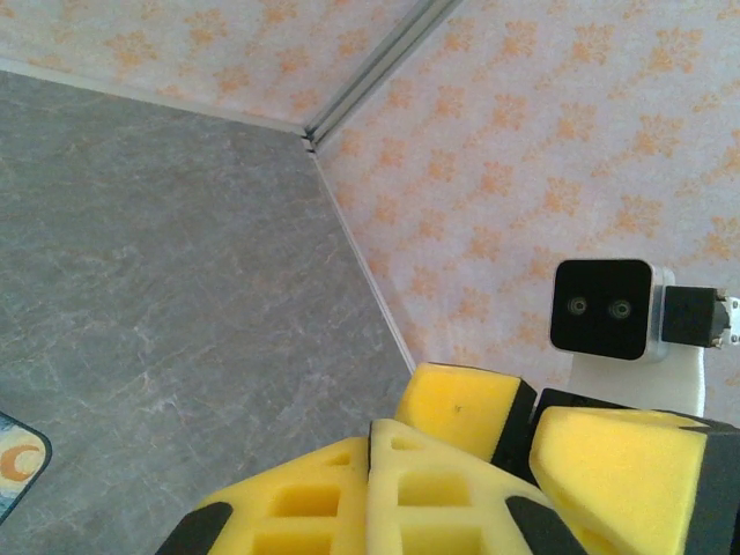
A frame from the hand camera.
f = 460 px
How far away does pixel <272, 431> sit from the point where this was shot?
Answer: around 46.4 cm
Need depth of pixel <182, 191> from the camera.
Answer: around 53.4 cm
Judge whether pixel <81, 199> lies more than 93 cm away from the camera.
Answer: no
Which is nearest the camera out of pixel <120, 253> and pixel <638, 256>?
Answer: pixel <120, 253>
Estimate the distance that separates pixel <272, 431> and pixel <515, 121>.
Answer: around 50.9 cm
From the camera, how far is pixel <238, 19>?
Answer: around 56.8 cm
What is the distance between the camera and pixel <515, 121>?
Answer: around 62.8 cm
